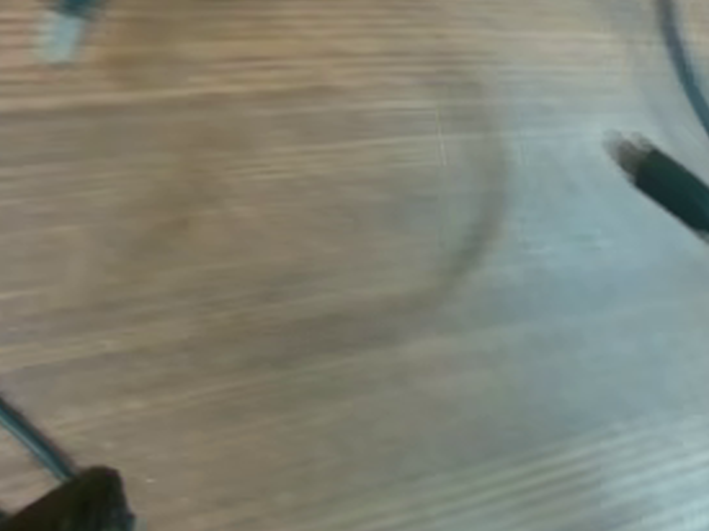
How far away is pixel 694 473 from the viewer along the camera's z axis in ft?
1.018

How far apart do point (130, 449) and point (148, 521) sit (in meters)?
0.021

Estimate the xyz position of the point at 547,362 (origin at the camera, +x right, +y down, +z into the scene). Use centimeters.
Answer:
(6.6, 3.2, 28.0)

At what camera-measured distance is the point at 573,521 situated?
0.291 meters

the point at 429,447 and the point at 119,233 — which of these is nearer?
the point at 119,233

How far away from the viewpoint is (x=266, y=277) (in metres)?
0.241

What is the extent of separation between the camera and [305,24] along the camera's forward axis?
0.237m

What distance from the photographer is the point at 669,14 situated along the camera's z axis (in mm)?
285

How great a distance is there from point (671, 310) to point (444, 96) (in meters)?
0.120

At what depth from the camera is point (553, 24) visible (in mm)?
268

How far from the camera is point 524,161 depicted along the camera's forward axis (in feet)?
0.883

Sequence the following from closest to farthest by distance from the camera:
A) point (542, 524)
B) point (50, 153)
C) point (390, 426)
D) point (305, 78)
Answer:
1. point (50, 153)
2. point (305, 78)
3. point (390, 426)
4. point (542, 524)

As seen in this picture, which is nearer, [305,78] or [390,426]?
[305,78]

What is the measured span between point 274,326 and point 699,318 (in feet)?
0.535

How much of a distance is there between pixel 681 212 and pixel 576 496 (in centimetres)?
10.8

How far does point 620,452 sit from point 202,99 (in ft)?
0.618

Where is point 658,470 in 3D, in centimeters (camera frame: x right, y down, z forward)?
(11.3, 7.6, 30.4)

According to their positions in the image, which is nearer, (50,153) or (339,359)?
(50,153)

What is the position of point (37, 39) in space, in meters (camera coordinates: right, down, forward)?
(-0.078, -0.056, 0.213)

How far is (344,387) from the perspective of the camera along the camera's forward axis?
253 millimetres

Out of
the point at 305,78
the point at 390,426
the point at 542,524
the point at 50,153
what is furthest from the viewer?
the point at 542,524

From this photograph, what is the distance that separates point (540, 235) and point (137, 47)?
13.7 centimetres

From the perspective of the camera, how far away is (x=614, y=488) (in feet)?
0.972
